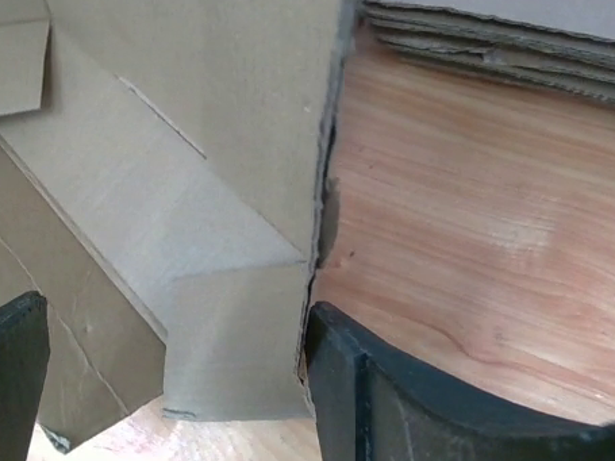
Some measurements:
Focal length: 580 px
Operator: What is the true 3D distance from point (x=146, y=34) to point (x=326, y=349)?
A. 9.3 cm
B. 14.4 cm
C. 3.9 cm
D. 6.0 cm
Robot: B
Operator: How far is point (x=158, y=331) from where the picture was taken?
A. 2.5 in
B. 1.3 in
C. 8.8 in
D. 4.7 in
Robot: C
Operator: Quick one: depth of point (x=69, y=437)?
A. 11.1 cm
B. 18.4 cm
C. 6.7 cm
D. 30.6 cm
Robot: B
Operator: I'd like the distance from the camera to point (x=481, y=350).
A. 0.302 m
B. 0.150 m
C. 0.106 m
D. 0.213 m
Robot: D
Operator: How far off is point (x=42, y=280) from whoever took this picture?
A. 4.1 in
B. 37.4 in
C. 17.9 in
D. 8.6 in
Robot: D
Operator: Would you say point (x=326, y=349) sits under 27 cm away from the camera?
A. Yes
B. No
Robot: A
